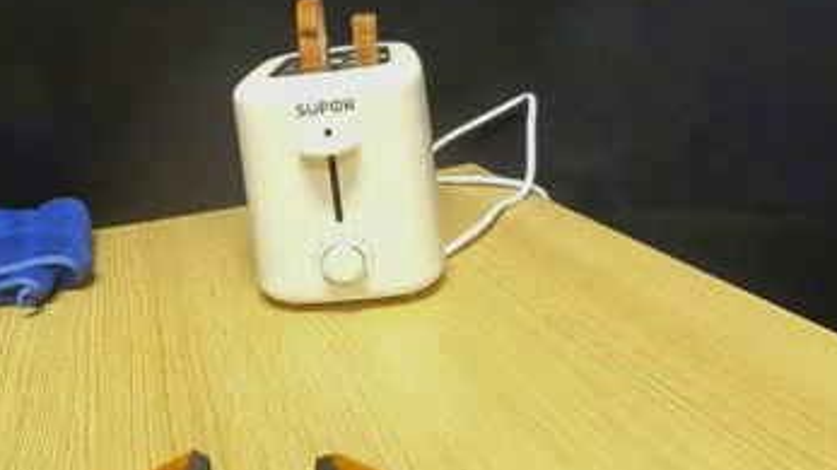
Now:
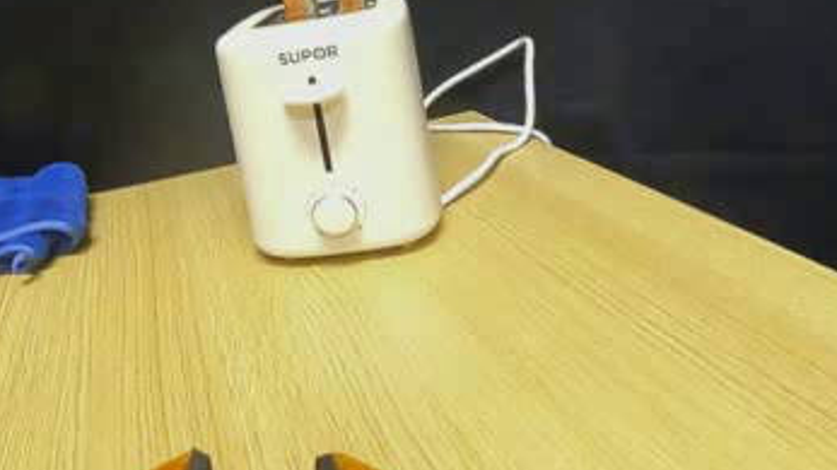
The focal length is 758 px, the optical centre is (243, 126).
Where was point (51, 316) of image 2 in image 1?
[56, 350]
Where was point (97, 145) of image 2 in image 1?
[101, 180]
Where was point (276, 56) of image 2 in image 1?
[292, 106]
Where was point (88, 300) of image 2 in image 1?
[92, 334]
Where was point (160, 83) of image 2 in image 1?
[169, 123]
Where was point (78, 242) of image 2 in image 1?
[82, 277]
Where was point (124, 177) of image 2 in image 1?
[128, 214]
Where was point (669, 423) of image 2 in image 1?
[665, 469]
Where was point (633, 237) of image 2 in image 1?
[630, 291]
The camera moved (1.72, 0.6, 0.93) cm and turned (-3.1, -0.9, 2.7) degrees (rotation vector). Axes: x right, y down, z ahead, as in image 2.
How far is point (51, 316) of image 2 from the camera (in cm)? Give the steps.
Same point in image 1: (56, 350)
Lens distortion: too large to triangulate
Estimated depth ~ 47.4 cm
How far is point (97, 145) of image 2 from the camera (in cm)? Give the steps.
Same point in image 1: (101, 180)
Lens distortion: too large to triangulate
Estimated depth ~ 72.3 cm
